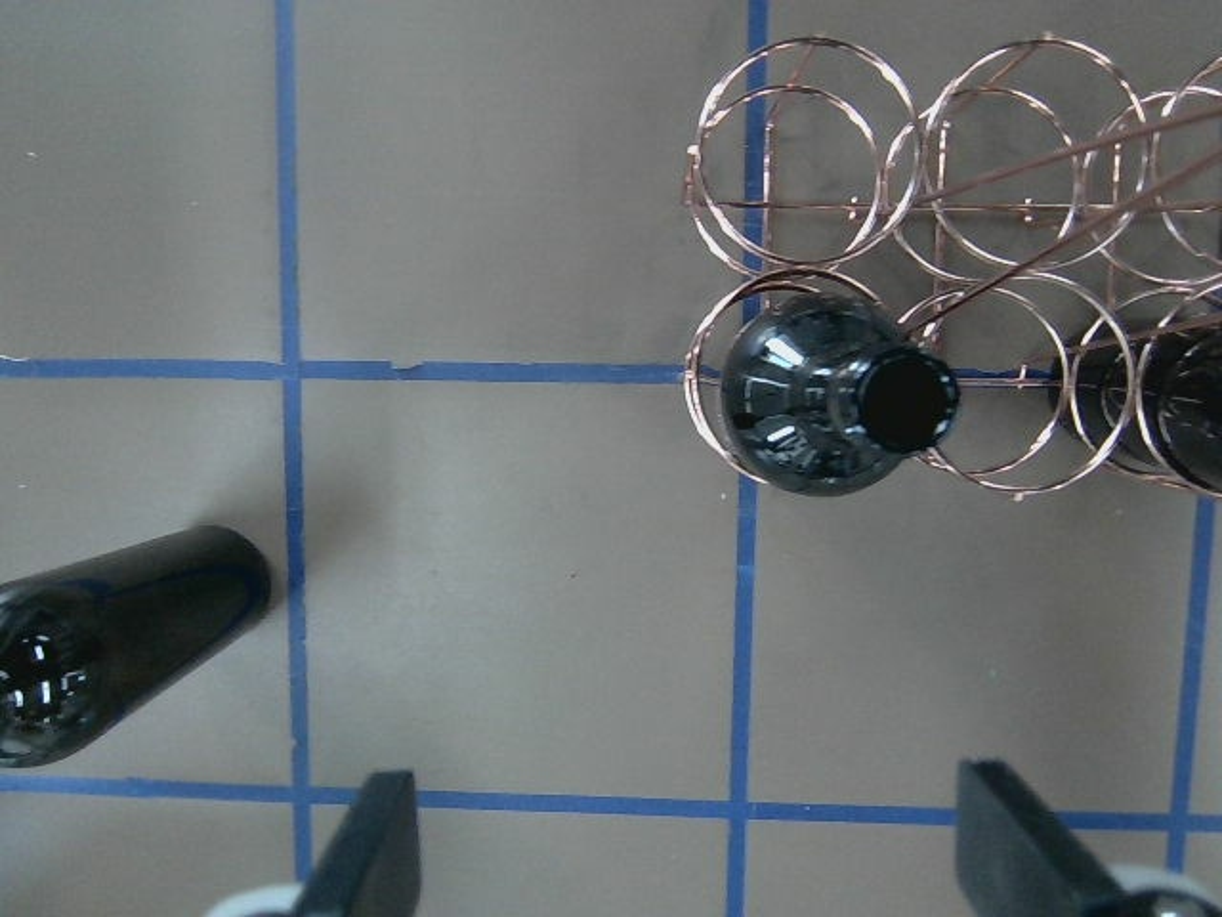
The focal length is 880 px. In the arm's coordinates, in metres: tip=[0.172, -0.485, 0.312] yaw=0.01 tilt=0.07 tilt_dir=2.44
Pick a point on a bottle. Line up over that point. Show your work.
Bottle: at (100, 631)
Going straight down, the gripper lands at: (671, 539)
Offset right in the image ~ -0.221 m
Offset up in the image ~ -0.014 m
Image right, in the arm's axes = (cos(yaw), sin(yaw)) = (cos(0.01), sin(0.01)) = (1.000, 0.010)
Image up, in the arm's axes = (-sin(yaw), cos(yaw)) = (-0.010, 1.000)
Move = offset right * image right + offset up * image up = -0.221 * (1.000, 0.010) + (-0.014) * (-0.010, 1.000) = (-0.221, -0.016) m
New position = tip + move = (0.172, -0.485) + (-0.221, -0.016) = (-0.049, -0.501) m
Distance to move = sqrt((-0.221)**2 + (-0.016)**2) = 0.222 m
Already lined up (within 0.02 m)? 0.222 >= 0.02, so no
